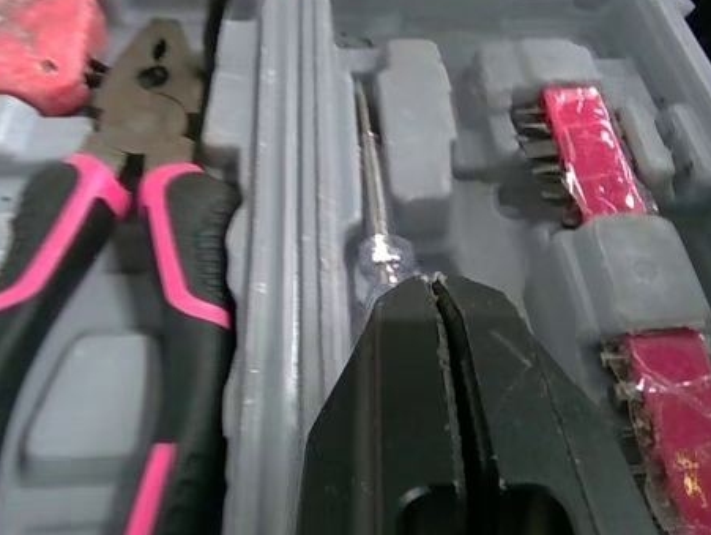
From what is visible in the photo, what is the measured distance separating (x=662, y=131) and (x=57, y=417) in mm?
164

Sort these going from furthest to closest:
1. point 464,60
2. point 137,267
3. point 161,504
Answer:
point 464,60
point 137,267
point 161,504

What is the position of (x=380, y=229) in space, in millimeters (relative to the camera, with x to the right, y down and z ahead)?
(6, -9, 143)

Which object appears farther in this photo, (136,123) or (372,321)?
(136,123)

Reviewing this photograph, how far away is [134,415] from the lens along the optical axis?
12.5 cm

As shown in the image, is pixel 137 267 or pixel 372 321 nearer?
pixel 372 321

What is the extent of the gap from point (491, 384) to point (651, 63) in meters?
0.159

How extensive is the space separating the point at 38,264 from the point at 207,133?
0.163ft

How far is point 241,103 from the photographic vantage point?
0.160 meters

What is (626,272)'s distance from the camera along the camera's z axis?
13.4cm

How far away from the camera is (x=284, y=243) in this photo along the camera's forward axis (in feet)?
0.439

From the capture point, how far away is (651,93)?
0.182m

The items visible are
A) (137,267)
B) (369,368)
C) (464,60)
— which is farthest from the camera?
(464,60)

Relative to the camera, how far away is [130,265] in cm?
14.9

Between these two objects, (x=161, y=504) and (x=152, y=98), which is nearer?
(x=161, y=504)

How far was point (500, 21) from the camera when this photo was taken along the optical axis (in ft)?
0.667

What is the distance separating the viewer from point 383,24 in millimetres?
201

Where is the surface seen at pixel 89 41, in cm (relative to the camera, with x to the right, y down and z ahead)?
(-7.5, -6.4, 17.4)

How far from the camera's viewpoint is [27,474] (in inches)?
4.71

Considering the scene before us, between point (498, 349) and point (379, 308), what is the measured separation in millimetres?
19

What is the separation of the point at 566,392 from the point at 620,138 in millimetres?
115

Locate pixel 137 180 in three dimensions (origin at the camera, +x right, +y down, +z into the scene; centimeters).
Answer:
(-5.2, -2.1, 15.1)

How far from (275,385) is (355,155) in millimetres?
62
